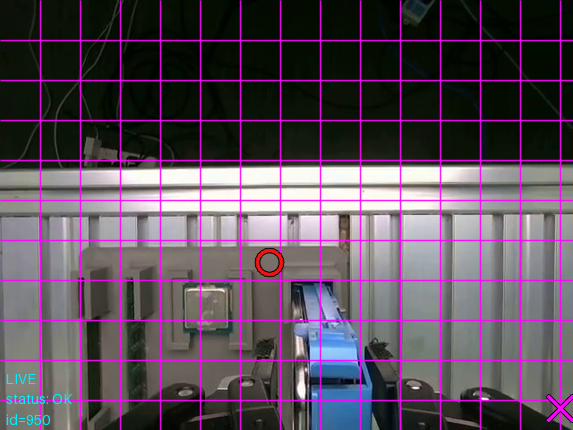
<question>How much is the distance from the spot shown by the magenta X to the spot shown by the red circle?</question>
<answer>255 mm</answer>
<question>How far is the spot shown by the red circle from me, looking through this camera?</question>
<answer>270 mm</answer>
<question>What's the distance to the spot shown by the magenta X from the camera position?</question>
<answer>275 mm</answer>
